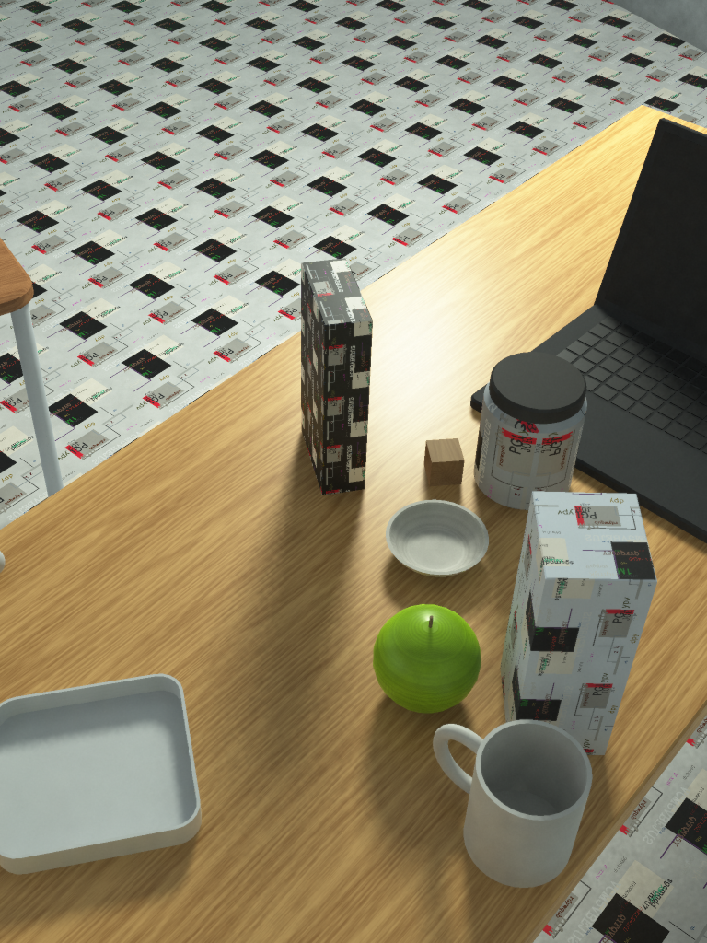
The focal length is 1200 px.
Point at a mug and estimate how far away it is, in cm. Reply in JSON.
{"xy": [527, 785], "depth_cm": 79.8}
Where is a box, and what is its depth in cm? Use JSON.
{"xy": [335, 374], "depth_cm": 92.1}
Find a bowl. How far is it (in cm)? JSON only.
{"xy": [436, 538], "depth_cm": 97.2}
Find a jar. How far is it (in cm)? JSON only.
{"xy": [529, 428], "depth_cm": 93.7}
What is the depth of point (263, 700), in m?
0.856
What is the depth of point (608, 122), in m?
3.137
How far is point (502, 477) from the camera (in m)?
0.980
